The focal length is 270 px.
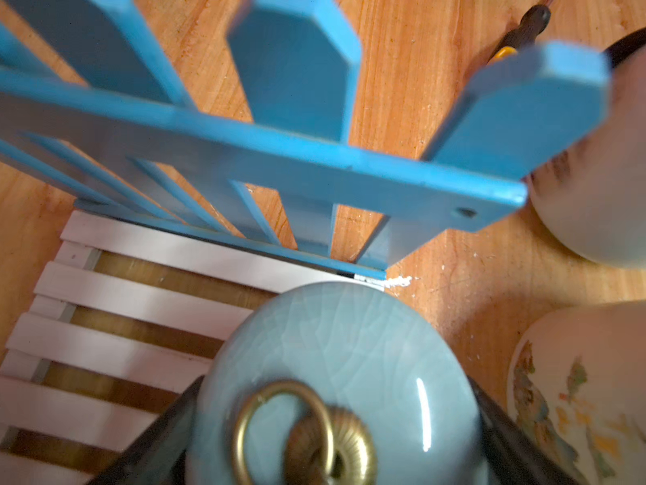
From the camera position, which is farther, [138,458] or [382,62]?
[382,62]

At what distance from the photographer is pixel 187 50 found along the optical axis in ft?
0.793

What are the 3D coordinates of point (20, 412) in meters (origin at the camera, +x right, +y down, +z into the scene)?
(-0.165, 0.086, 0.157)

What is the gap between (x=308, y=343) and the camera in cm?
7.5

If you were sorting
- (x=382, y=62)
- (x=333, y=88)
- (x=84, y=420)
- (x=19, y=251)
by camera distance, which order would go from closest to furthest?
(x=333, y=88) < (x=84, y=420) < (x=19, y=251) < (x=382, y=62)

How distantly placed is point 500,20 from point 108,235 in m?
0.392

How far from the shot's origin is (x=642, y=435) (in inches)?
4.08

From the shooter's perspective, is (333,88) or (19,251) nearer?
(333,88)

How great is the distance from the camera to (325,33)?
0.041 meters

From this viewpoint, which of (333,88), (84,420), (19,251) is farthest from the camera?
(19,251)

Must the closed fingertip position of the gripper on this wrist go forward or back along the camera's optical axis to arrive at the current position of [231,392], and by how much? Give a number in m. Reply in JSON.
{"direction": "back", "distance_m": 0.024}

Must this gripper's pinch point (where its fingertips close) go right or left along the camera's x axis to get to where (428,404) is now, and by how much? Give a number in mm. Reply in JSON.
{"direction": "right", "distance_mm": 23}

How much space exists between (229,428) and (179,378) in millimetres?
113

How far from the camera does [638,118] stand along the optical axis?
0.132 metres

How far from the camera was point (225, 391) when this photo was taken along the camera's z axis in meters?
0.073

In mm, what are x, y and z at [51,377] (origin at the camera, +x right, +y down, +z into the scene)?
(-161, 75, 169)

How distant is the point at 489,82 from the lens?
0.141 feet

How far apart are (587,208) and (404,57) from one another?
0.189m

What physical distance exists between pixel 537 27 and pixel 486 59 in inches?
1.85

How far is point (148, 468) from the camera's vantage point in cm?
7.1

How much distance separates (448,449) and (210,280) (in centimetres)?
15.9

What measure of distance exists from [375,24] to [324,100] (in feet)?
0.896

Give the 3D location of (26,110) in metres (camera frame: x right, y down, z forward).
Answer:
(-0.069, -0.029, 0.064)

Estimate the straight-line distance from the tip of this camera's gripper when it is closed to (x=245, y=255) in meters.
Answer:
0.107

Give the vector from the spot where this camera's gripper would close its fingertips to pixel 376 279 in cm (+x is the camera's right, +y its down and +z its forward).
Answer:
(3.2, -2.5, 8.4)

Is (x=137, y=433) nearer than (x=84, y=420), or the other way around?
(x=137, y=433)

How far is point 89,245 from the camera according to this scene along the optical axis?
7.11 inches
